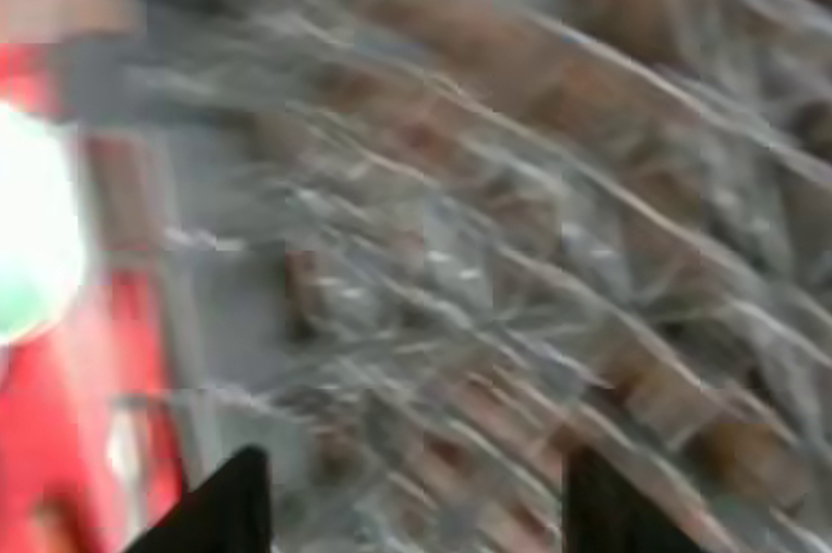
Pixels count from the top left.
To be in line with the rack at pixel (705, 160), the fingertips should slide 9.7 centimetres right.
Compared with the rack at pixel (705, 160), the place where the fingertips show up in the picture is lower.
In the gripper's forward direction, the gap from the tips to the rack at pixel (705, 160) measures 15.4 centimetres.
